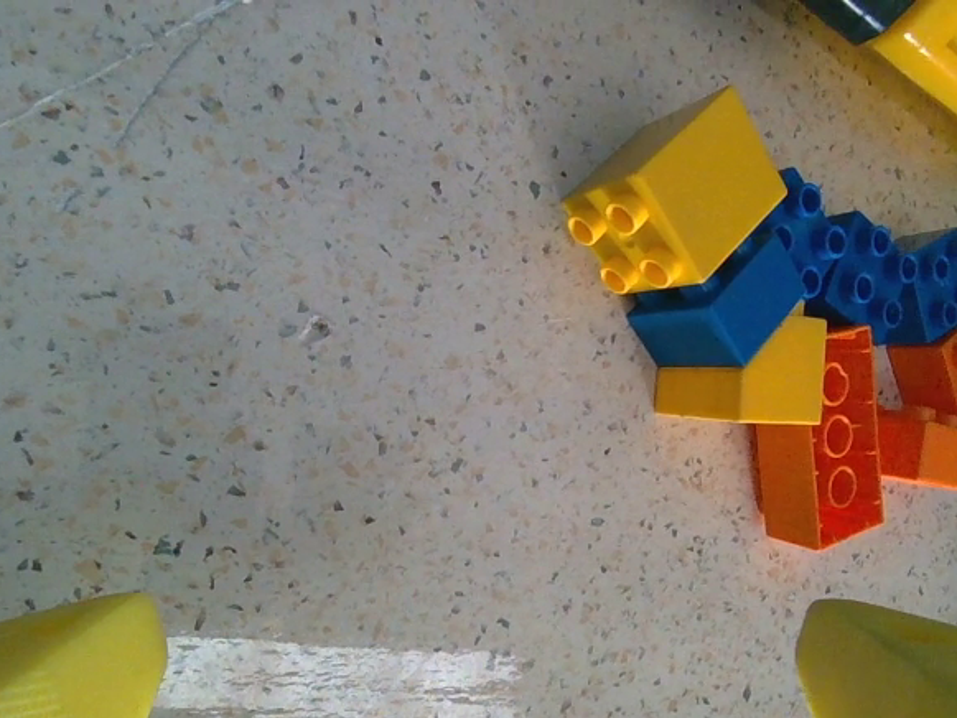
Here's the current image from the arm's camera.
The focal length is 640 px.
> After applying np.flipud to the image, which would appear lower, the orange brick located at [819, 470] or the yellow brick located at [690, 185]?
the yellow brick
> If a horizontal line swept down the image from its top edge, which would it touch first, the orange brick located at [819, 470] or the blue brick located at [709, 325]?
the blue brick
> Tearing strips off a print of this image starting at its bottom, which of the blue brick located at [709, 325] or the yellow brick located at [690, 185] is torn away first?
the blue brick
